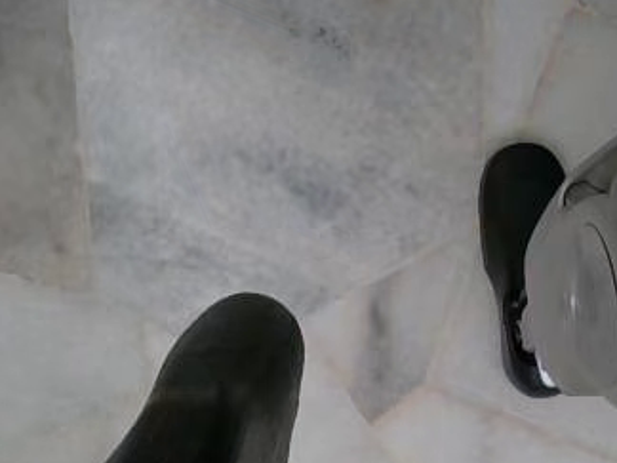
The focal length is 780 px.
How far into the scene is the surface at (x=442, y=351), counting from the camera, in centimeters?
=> About 61.7 cm
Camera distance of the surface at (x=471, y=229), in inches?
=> About 23.7 in
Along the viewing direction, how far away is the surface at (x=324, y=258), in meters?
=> About 0.623 m
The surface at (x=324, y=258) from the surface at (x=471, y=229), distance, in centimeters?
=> About 11.8 cm
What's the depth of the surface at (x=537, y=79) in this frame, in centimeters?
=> About 58.3 cm
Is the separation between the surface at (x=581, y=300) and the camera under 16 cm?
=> No
